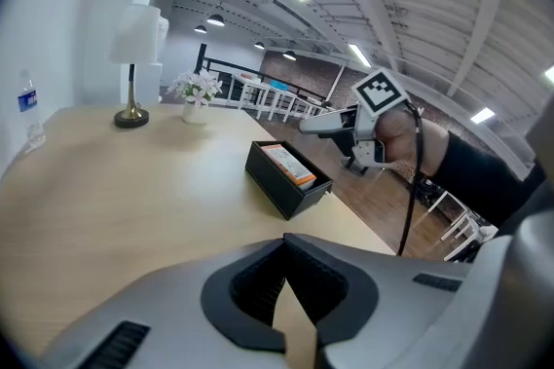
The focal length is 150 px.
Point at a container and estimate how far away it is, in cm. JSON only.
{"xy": [277, 190], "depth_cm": 33.6}
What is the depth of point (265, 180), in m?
0.366
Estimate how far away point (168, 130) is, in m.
0.426
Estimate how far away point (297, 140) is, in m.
2.948
